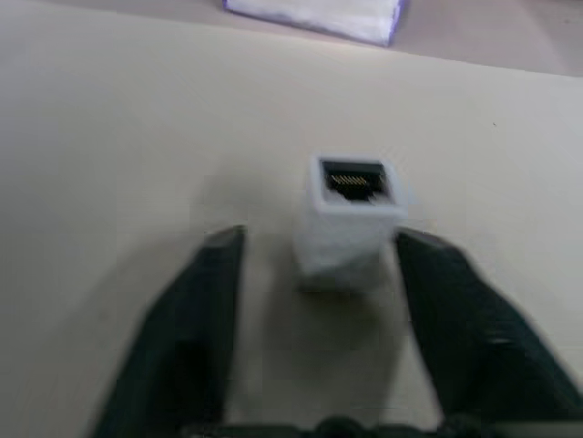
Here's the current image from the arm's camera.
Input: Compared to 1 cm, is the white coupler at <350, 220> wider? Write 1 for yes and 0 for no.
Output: 1
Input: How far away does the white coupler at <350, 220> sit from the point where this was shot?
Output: Approx. 3.4 in
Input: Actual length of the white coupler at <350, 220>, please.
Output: Approx. 1.4 in
